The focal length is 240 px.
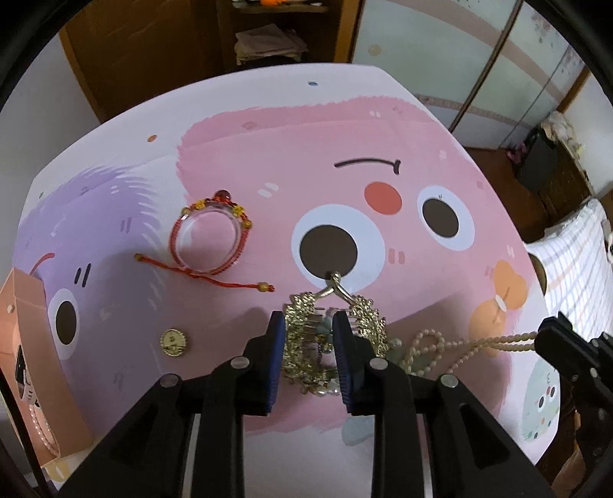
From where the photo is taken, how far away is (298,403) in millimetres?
128

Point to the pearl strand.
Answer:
(494, 340)

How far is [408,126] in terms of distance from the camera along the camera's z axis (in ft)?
0.762

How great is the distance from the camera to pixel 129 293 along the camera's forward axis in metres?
0.142

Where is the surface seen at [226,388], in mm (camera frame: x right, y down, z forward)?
(-25, 40, 64)

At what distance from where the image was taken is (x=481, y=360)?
14.2 centimetres

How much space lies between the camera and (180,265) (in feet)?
0.502

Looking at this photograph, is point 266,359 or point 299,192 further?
point 299,192

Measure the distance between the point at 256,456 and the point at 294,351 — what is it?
8.0 centimetres

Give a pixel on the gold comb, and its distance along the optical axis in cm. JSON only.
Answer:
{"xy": [370, 322], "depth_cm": 14.8}

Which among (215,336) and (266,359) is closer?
(266,359)

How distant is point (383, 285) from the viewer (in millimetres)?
160

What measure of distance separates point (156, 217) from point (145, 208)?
0.019 m

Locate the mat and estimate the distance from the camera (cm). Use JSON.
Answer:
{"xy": [383, 126], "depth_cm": 22.5}

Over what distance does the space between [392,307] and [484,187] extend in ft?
0.662

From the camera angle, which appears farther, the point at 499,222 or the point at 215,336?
the point at 499,222

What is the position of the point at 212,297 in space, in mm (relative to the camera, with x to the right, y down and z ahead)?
(-62, 25, 148)

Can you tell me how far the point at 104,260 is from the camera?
0.488 ft

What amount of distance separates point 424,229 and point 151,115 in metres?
0.345

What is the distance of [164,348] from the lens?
0.429ft
